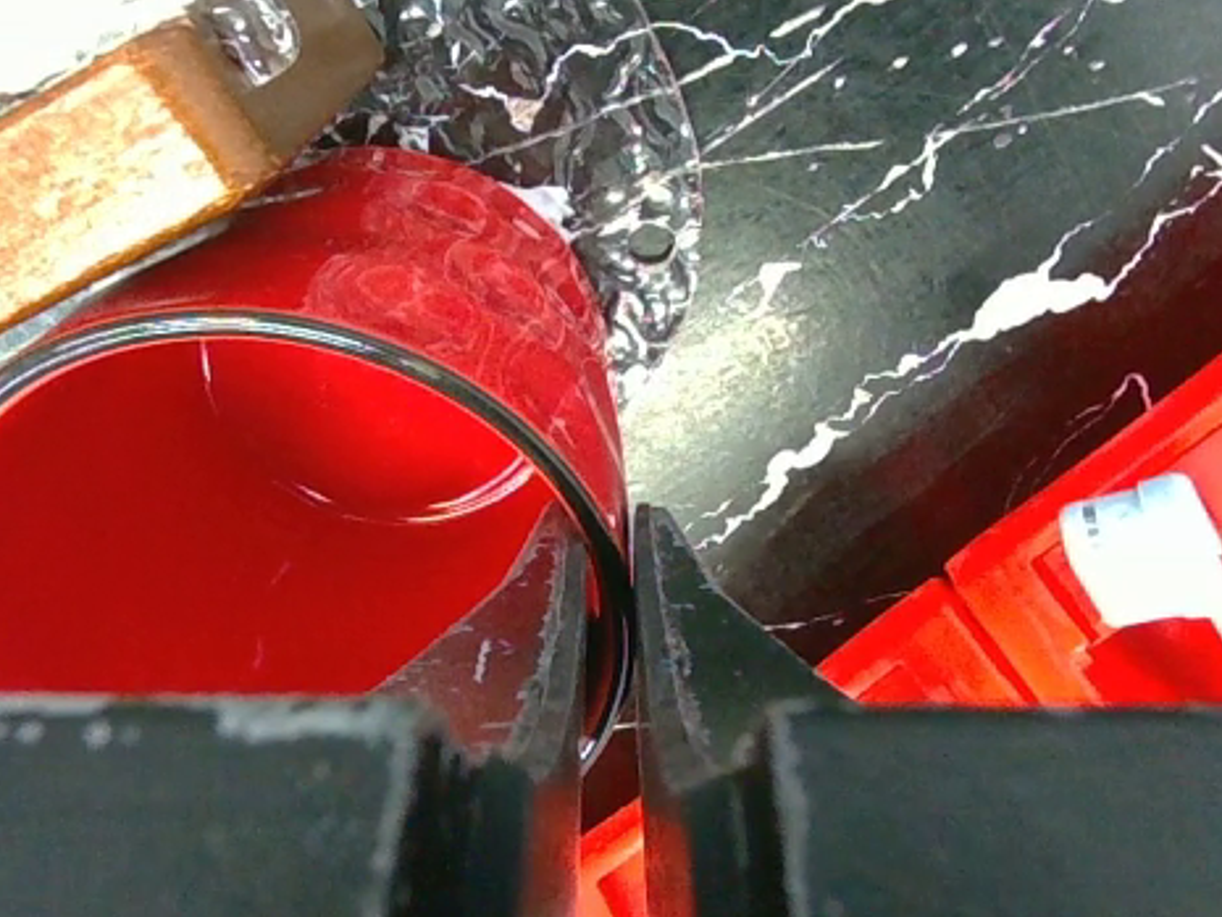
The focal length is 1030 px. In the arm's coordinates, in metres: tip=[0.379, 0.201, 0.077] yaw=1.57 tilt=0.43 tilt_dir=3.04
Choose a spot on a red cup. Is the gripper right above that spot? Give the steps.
Red cup: at (269, 466)
Where the gripper would land: (615, 531)
Gap right in the picture ≈ -0.063 m
Gap up in the picture ≈ -0.012 m (measured in the arm's xy plane; from this camera angle, the point appears above the landing spot)
Picture right, in the arm's axes = (cos(yaw), sin(yaw)) = (cos(1.57), sin(1.57)) = (0.001, 1.000)
Picture up, in the arm's axes = (-sin(yaw), cos(yaw)) = (-1.000, 0.001)
Move = gap right · picture right + gap up · picture up = -0.063 · (0.001, 1.000) + (-0.012) · (-1.000, 0.001) = (0.012, -0.063) m
Goal = tip + move = (0.379, 0.201) + (0.012, -0.063) = (0.391, 0.138) m
Distance to move = √(0.012² + (-0.063)²) = 0.064 m
Lined up (within 0.02 m)? 0.064 ≥ 0.02, so no
